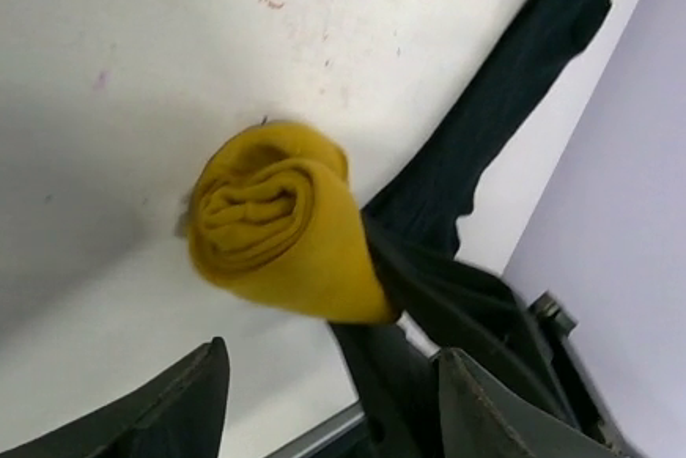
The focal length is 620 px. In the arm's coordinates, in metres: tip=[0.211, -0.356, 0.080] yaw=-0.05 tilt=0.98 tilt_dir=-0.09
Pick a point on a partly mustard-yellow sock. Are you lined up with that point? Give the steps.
Partly mustard-yellow sock: pixel (276, 236)
Going straight down, the gripper lands at: (137, 239)
Error right in the image ≈ 0.020 m
Error up in the image ≈ 0.004 m
Image right, in the arm's axes = (cos(yaw), sin(yaw)) = (cos(-0.05), sin(-0.05)) = (0.999, -0.050)
Image up, in the arm's axes = (-sin(yaw), cos(yaw)) = (0.050, 0.999)
Move = error right × image right + error up × image up = 0.020 × (0.999, -0.050) + 0.004 × (0.050, 0.999) = (0.020, 0.003) m
New position = tip + move = (0.211, -0.356) + (0.020, 0.003) = (0.231, -0.353) m
Length of the move = √(0.020² + 0.003²) = 0.02022 m
Lined up (within 0.02 m)? 0.02022 ≥ 0.02, so no
